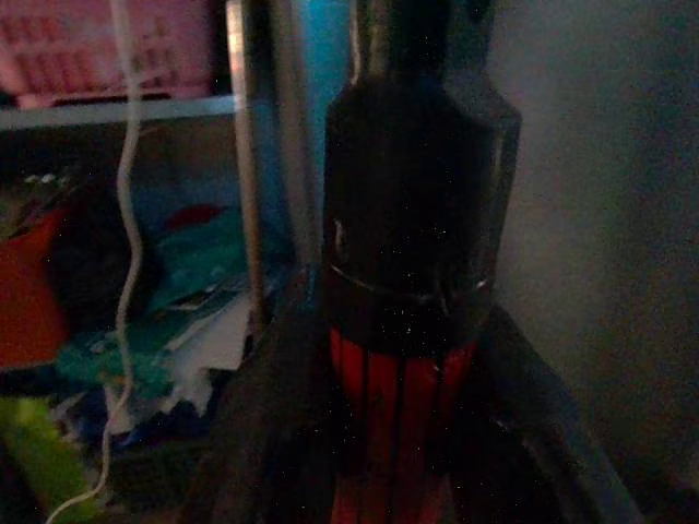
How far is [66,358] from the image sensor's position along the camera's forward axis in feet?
2.050

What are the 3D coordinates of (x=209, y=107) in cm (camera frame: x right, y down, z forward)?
(-17.8, -19.3, 55.1)

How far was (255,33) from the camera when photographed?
533mm

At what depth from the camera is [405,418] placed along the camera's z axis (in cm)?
6.3

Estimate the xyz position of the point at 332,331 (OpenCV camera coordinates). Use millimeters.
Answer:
(-3, 10, 62)

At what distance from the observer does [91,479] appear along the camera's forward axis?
29.98 inches

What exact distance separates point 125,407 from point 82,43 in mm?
510

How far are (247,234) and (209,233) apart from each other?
0.562ft

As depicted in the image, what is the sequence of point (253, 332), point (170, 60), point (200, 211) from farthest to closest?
point (200, 211), point (253, 332), point (170, 60)

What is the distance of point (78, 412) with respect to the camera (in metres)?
0.722

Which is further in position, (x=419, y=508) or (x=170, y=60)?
(x=170, y=60)

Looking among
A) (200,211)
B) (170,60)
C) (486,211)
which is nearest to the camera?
(486,211)

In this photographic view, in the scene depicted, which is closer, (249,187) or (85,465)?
(249,187)

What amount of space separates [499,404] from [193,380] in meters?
0.625

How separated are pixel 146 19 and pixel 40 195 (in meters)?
0.372

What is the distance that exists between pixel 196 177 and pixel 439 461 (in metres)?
0.896

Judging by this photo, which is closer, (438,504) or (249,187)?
(438,504)

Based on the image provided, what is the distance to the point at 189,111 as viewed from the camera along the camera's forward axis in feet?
1.797

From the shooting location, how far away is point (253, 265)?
2.162 feet

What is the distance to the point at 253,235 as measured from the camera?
639mm

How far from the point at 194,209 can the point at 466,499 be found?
91.6 cm

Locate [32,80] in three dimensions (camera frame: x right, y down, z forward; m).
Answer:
(-0.367, -0.209, 0.506)

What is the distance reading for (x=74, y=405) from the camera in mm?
719
